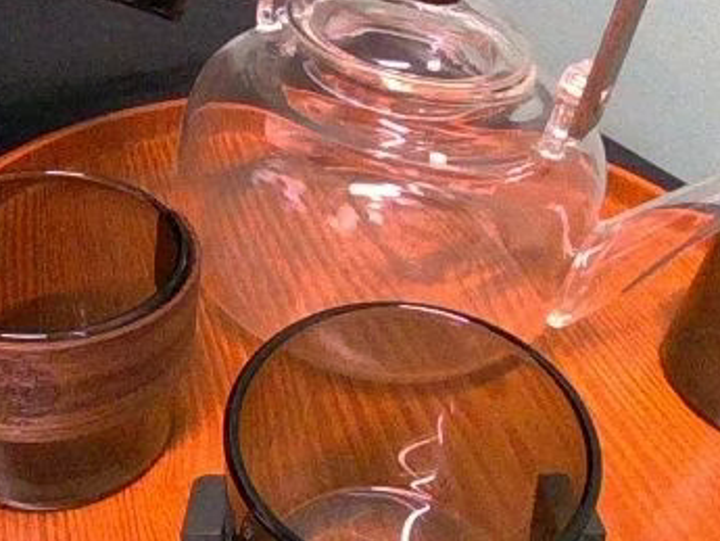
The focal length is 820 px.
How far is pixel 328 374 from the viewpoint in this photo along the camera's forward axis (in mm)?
181

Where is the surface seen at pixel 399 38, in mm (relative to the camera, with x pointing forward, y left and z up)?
(213, -10, 60)

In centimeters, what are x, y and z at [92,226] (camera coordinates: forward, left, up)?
(22.1, 7.2, 1.2)

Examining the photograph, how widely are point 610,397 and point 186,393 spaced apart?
136 millimetres

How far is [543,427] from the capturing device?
174mm

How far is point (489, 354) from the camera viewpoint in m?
0.181

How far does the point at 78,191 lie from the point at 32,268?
0.026 m

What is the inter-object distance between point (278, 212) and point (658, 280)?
182 mm

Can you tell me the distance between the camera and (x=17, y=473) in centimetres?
18.7

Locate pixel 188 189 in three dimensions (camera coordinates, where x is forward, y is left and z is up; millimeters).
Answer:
(227, 47, 23)

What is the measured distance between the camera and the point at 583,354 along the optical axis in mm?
285

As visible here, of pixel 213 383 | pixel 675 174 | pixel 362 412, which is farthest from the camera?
pixel 675 174

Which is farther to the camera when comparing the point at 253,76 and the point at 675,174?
the point at 675,174

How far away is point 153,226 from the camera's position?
8.42 inches

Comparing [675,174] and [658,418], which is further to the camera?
[675,174]

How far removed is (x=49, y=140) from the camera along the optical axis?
0.308 m

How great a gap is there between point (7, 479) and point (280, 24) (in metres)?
0.142

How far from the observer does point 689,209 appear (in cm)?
22.2

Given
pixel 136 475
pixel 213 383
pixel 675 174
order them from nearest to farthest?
pixel 136 475, pixel 213 383, pixel 675 174

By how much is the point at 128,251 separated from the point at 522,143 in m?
0.109

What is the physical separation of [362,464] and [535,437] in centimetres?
4.2

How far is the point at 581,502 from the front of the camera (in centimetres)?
15.8
